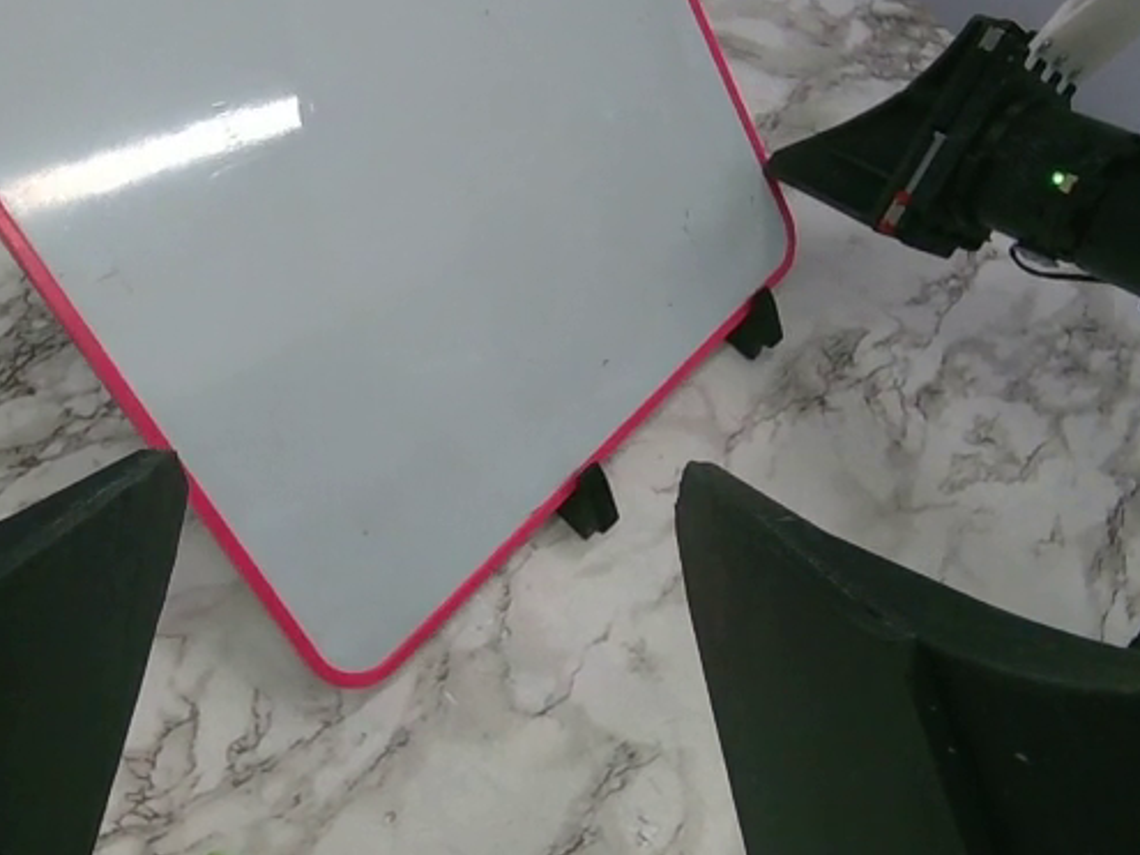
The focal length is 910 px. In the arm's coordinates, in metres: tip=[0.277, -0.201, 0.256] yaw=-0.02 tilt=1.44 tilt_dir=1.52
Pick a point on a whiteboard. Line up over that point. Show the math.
Whiteboard: at (355, 137)
Spot straight below the gripper: (300, 744)
Gap right in the picture ≈ -0.007 m, ignoring height (the point only appears right of the landing spot because of the viewpoint)
Gap up in the picture ≈ 0.198 m
Picture right, in the arm's axes = (cos(yaw), sin(yaw)) = (cos(-0.02), sin(-0.02)) = (1.000, -0.020)
Picture up, in the arm's axes = (-sin(yaw), cos(yaw)) = (0.020, 1.000)
Move = gap right × picture right + gap up × picture up = -0.007 × (1.000, -0.020) + 0.198 × (0.020, 1.000) = (-0.003, 0.198) m
Target = tip + move = (0.277, -0.201) + (-0.003, 0.198) = (0.274, -0.003) m
Length of the move = √((-0.003)² + 0.198²) = 0.198 m
Lined up before moving (within 0.02 m)? 0.198 ≥ 0.02, so no
